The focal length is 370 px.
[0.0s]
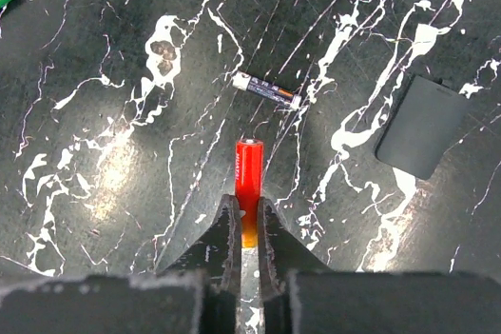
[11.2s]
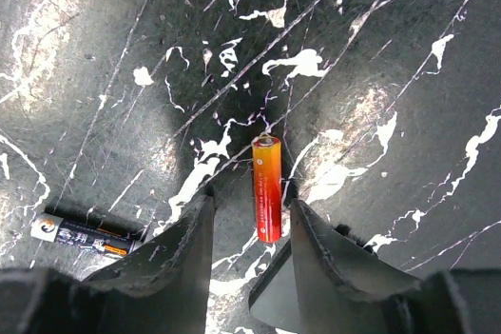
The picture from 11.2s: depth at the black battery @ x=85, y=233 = 14.7 cm
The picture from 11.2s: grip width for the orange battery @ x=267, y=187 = 1.0 cm
